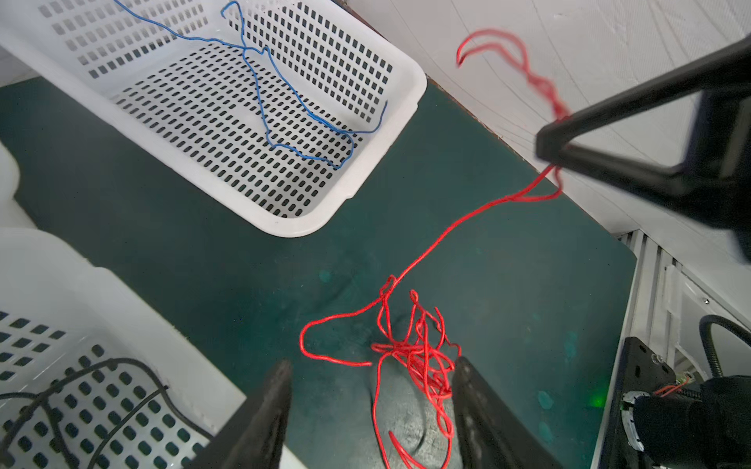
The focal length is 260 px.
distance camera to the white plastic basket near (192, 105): 32.5 cm
